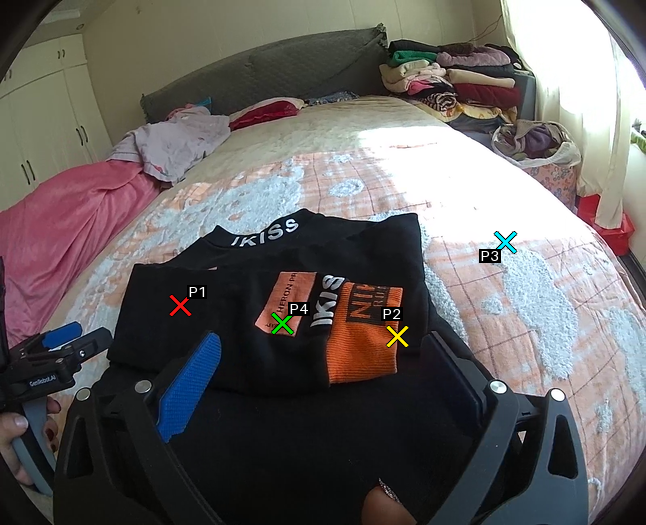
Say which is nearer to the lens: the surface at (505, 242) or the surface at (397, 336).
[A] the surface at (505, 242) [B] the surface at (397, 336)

B

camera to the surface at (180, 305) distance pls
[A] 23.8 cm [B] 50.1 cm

A

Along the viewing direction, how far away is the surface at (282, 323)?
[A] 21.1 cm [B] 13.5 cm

A

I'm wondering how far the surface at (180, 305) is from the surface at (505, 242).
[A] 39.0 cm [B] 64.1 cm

A

